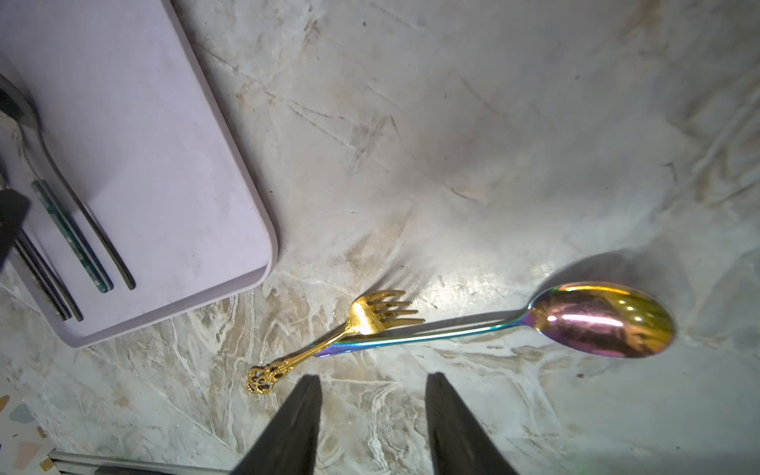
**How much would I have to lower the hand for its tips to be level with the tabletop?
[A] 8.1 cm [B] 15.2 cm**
A

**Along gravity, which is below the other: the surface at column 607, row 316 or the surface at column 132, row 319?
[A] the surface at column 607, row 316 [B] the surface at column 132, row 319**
B

